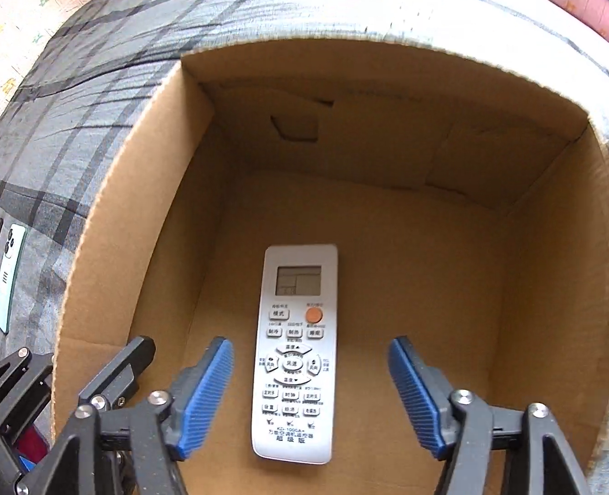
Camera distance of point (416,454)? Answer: Roughly 13 cm
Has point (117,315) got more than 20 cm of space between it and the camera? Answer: No
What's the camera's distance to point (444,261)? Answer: Roughly 17 cm
